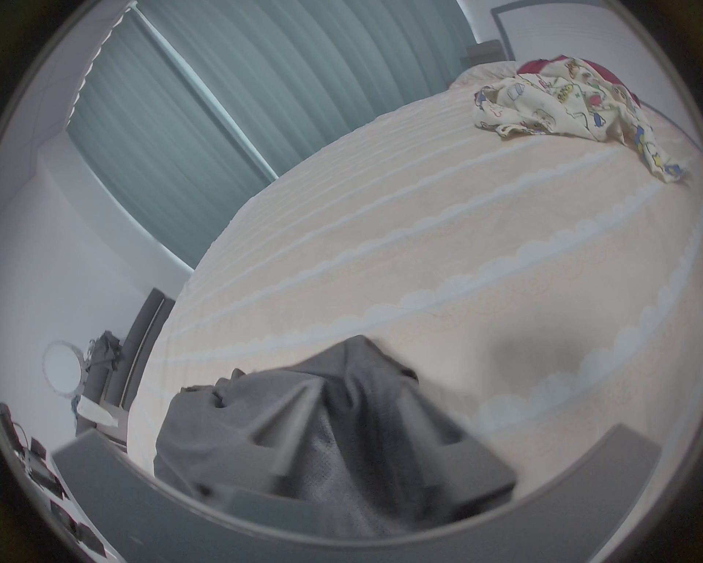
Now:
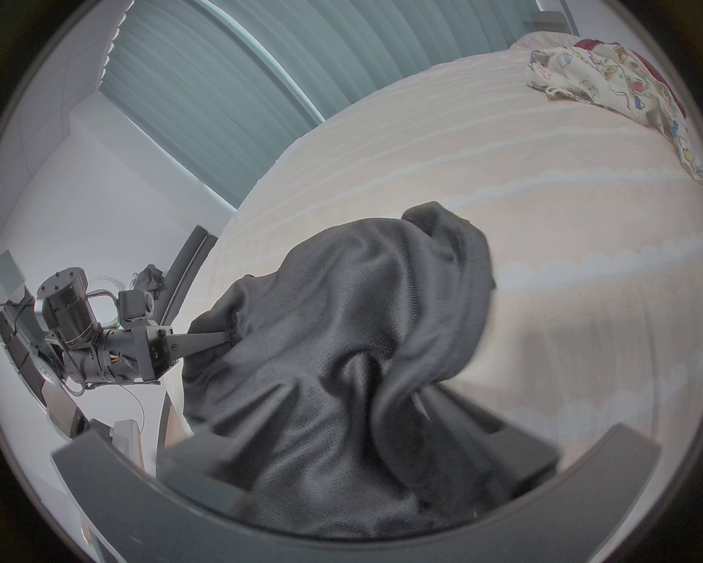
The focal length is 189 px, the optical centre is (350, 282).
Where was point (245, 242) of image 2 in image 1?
[194, 324]
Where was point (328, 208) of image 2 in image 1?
[274, 298]
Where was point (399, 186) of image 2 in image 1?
[349, 275]
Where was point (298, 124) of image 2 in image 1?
[251, 181]
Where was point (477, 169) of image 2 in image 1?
[438, 249]
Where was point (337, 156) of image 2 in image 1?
[284, 225]
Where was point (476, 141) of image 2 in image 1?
[431, 207]
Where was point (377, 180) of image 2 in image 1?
[324, 264]
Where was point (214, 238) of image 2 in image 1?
[171, 302]
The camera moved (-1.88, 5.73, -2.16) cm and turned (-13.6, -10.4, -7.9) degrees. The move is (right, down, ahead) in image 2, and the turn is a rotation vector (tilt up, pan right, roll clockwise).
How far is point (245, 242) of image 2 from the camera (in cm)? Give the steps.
Match in image 1: (194, 324)
Lens distortion: too large to triangulate
Depth by eye ~ 40.7 cm
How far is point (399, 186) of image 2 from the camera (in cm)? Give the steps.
Match in image 1: (349, 275)
Lens distortion: too large to triangulate
Depth by eye ~ 18.5 cm
